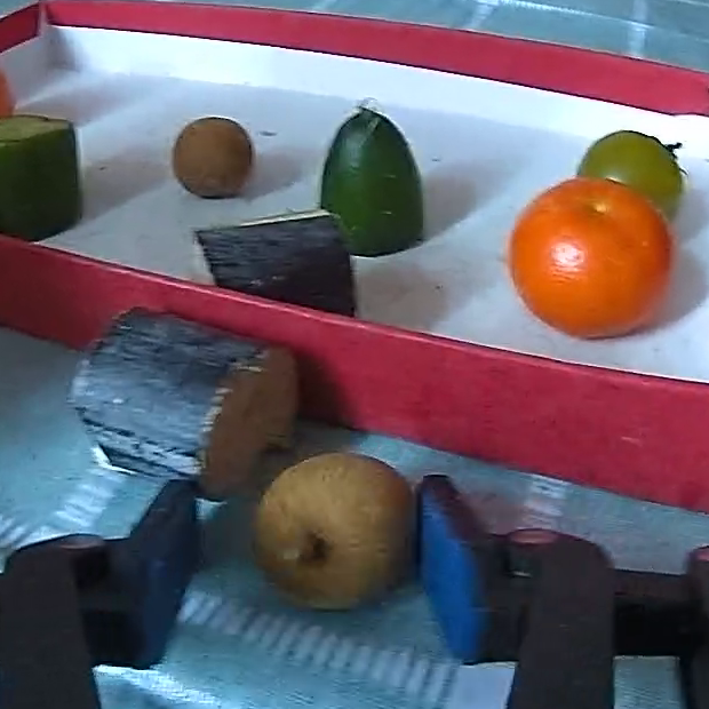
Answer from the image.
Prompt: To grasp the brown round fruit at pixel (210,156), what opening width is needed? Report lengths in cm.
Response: 2.7 cm

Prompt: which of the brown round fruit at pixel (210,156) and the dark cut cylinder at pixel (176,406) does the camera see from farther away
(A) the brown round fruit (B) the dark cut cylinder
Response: A

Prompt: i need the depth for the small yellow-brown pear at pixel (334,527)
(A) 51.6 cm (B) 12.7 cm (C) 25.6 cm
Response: B

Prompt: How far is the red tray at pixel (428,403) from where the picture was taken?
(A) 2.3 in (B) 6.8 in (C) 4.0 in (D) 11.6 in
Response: B

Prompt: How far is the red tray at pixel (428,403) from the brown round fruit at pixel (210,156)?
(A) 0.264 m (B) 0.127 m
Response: B

